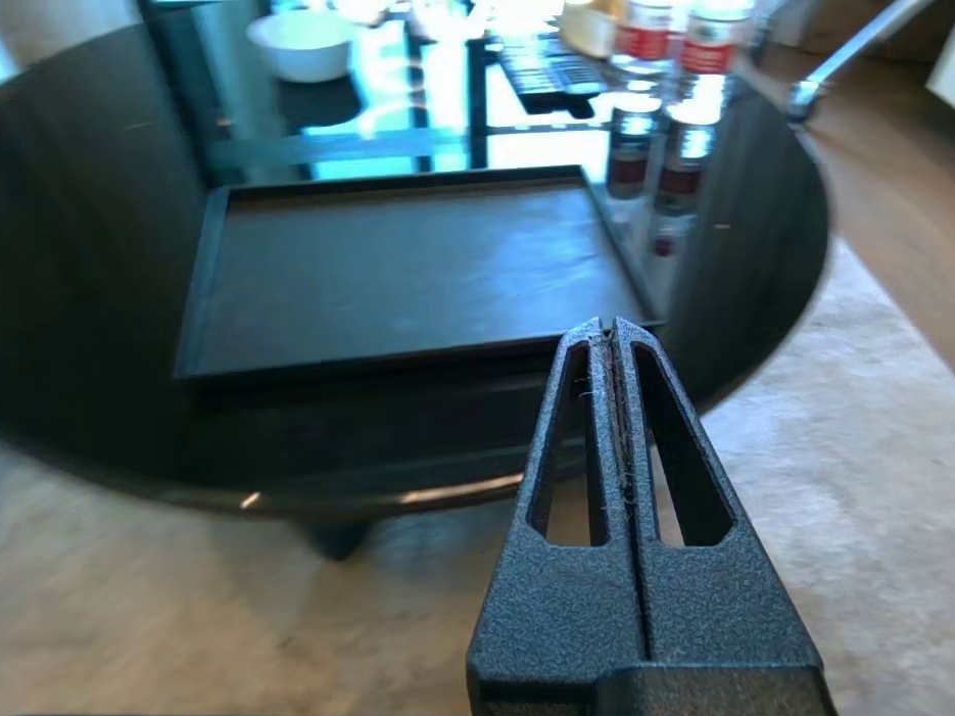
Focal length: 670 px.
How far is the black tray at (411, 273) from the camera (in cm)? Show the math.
Physical span ~ 37.6 cm
Opposite edges: (190, 289), (626, 259)
Apparent span = sqrt((626 - 190)**2 + (289 - 259)**2) = 437 px
Depth = focal length * physical span / apparent span = 670 * 37.6 / 437 = 57.6 cm
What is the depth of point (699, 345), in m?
0.54
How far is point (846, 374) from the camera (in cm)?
114.6
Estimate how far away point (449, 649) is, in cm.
80.8
